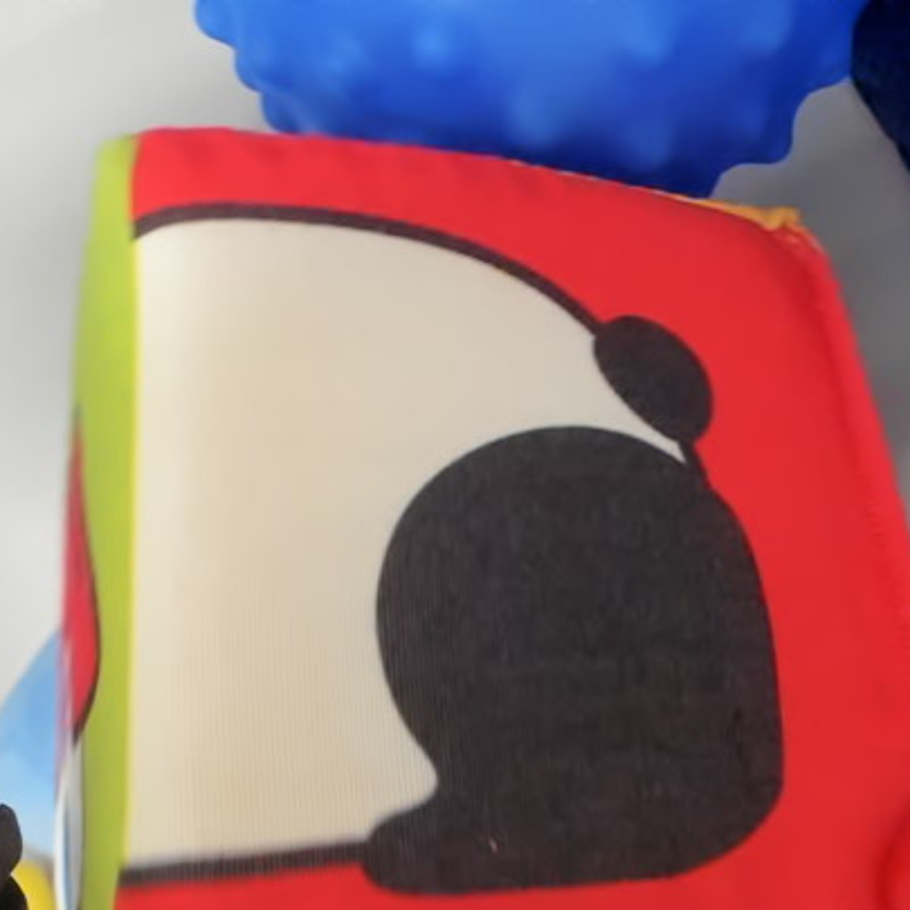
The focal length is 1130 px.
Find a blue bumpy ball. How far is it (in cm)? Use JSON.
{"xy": [639, 91], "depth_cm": 11.8}
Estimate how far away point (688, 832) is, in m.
0.095
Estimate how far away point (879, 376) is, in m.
0.193
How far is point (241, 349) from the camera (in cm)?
9.7
